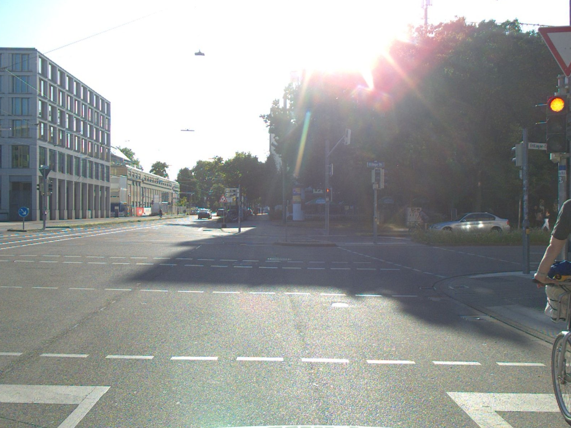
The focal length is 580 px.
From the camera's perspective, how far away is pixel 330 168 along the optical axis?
41.9 metres

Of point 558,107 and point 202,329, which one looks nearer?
point 202,329

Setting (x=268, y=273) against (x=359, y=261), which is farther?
(x=359, y=261)

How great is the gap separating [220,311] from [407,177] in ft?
130

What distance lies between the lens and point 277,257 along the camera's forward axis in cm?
1946

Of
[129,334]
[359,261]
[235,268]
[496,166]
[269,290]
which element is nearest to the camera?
[129,334]

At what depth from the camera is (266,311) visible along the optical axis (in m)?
9.29

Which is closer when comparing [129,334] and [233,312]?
[129,334]

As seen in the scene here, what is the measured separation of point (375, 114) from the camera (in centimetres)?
4674

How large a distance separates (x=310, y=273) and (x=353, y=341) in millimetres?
7837

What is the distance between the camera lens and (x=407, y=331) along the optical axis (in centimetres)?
799

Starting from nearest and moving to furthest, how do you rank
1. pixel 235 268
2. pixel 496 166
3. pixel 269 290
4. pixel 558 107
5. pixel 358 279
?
pixel 558 107 < pixel 269 290 < pixel 358 279 < pixel 235 268 < pixel 496 166

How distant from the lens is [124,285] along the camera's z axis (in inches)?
464

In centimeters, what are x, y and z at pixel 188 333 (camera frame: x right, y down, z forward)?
(-122, 144, 734)

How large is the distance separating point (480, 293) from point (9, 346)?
8.38 metres

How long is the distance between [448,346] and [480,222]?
1081 inches

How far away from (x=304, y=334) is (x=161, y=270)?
8004 millimetres

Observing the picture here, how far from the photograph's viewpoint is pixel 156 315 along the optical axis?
8.63 m

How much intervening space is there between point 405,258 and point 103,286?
10889 mm

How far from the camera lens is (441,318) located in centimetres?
892

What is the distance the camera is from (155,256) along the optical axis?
18.9 m

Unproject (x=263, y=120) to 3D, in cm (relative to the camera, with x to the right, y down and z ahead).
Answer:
(-204, -800, 5235)

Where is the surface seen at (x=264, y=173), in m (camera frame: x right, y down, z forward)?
(-2.81, -5.12, 77.12)
